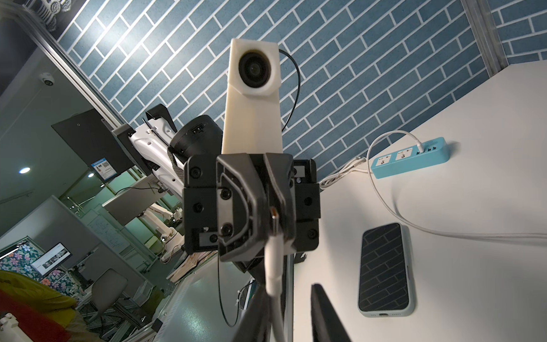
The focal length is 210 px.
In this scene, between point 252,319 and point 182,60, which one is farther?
point 182,60

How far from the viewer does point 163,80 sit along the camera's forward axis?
0.65 m

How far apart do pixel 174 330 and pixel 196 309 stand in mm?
72

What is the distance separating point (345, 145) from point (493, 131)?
35.9 centimetres

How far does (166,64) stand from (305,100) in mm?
424

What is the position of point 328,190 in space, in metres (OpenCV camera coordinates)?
(0.175, 0.057, 0.659)

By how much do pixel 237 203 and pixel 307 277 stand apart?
0.34 m

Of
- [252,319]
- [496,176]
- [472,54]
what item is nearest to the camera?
[252,319]

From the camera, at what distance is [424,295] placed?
0.825 feet

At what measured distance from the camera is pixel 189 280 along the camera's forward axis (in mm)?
800

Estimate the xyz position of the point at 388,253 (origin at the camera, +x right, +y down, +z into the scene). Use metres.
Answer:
(0.180, 0.119, 0.317)

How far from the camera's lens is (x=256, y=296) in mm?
85

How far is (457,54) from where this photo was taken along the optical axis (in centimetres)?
58.5

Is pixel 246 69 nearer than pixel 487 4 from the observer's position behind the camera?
Yes

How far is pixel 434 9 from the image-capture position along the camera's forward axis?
56.1 centimetres

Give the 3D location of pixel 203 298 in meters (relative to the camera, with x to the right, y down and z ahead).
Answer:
(-0.202, 0.349, 0.626)

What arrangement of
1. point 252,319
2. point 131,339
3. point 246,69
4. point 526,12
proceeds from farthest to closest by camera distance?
point 131,339
point 526,12
point 246,69
point 252,319

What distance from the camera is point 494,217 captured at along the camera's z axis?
0.869ft

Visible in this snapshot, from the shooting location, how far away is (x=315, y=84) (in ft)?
2.10

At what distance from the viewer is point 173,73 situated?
0.64 m

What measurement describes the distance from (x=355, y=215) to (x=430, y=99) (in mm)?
458

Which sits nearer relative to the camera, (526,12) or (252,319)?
(252,319)

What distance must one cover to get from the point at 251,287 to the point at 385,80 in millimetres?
656
